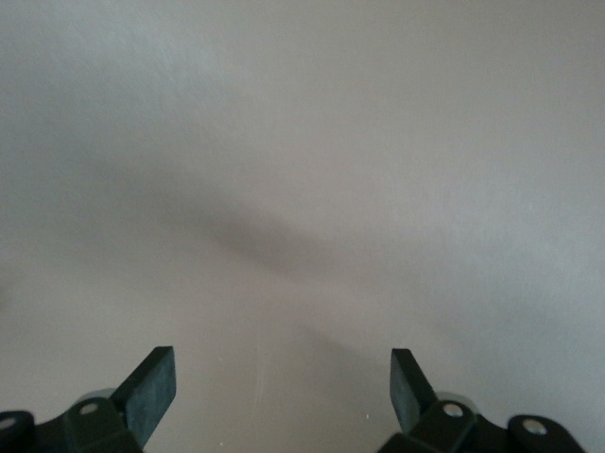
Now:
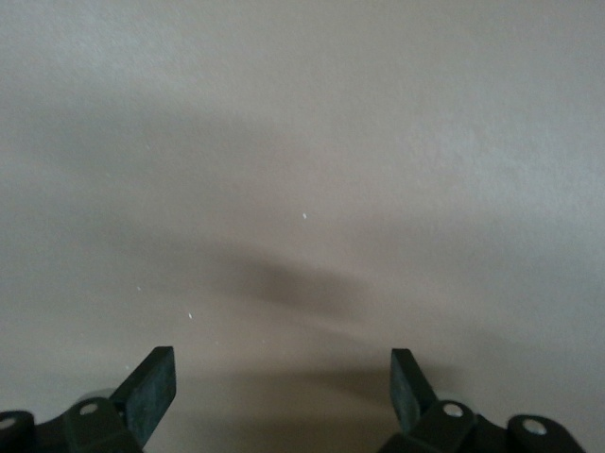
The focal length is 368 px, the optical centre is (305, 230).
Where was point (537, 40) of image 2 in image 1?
[558, 337]
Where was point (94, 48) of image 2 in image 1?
[236, 274]
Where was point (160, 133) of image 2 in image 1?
[271, 342]
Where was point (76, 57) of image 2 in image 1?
[220, 277]
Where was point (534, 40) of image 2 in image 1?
[556, 336]
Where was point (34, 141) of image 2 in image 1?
[167, 326]
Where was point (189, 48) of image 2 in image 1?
[310, 290]
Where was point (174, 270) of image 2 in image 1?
[254, 438]
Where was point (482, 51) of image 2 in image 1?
[520, 336]
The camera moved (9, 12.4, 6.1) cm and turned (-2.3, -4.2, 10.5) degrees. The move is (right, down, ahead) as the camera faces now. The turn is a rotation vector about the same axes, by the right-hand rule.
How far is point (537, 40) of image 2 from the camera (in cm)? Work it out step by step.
Same point in image 1: (558, 337)
Lens distortion: small
Corrected for the turn = (558, 337) rotated by (2.3, 4.2, -10.5) degrees = (612, 274)
Parallax in y = 274 - 40 = 234 px
Pixels from centre = 274 - 230 = 44 px
Depth = (focal length × move down - pixels from centre × move ahead) / parallax = (368 × 12.4 - 44 × 6.1) / 234 = (4563.2 - 268.4) / 234 = 4294.8 / 234 = 18.4 cm
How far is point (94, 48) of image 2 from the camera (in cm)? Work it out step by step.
Same point in image 1: (236, 274)
Lens distortion: small
Corrected for the turn = (236, 274) rotated by (2.3, 4.2, -10.5) degrees = (271, 268)
Parallax in y = 268 - 48 = 220 px
Pixels from centre = 268 - 230 = 38 px
Depth = (focal length × move down - pixels from centre × move ahead) / parallax = (368 × 12.4 - 38 × 6.1) / 220 = (4563.2 - 231.8) / 220 = 4331.4 / 220 = 19.7 cm
